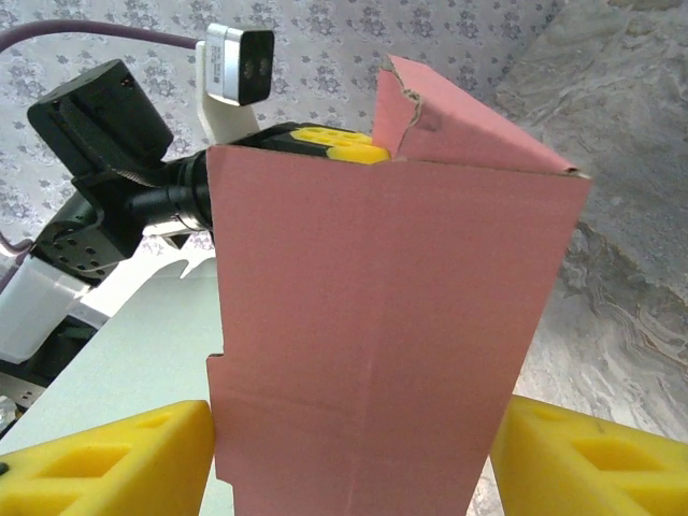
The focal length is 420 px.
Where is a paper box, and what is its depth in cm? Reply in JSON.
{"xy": [385, 287], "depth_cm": 7.6}
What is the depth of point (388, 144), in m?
0.248
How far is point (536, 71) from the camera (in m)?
0.658
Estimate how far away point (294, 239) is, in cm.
7.6
